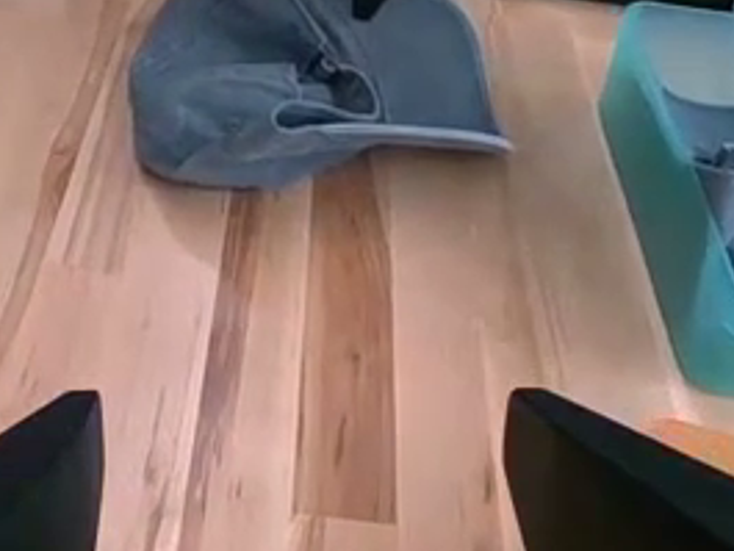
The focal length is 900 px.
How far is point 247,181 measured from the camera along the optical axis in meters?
0.486

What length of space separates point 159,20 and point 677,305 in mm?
342

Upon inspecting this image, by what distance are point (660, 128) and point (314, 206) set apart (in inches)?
7.56

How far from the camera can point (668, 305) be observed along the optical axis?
19.24 inches

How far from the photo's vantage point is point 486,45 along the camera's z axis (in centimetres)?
64.6

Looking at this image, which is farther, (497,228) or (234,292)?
(497,228)

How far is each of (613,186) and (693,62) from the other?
11.6cm

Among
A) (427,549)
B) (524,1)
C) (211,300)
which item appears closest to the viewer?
(427,549)

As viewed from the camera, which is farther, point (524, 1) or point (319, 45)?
point (524, 1)

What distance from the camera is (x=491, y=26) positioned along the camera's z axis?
2.182 ft

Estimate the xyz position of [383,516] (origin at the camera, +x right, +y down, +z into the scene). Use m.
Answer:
(0.005, 0.100, 0.380)

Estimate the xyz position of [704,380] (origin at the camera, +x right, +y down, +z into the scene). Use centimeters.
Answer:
(16.0, 5.1, 46.1)

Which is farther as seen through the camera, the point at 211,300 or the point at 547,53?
the point at 547,53

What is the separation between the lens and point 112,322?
1.367ft

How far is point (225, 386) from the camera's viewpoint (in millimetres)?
406

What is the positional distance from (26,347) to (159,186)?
0.128 metres

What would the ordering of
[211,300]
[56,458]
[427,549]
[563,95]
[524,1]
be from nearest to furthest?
[56,458]
[427,549]
[211,300]
[563,95]
[524,1]

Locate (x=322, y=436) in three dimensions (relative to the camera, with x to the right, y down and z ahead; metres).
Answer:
(-0.021, 0.071, 0.401)

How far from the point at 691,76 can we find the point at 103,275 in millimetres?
404

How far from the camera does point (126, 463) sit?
36.9 centimetres

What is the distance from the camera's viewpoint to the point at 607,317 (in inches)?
19.19

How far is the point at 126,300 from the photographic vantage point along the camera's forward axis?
1.403 ft

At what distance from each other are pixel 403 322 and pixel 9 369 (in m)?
0.191
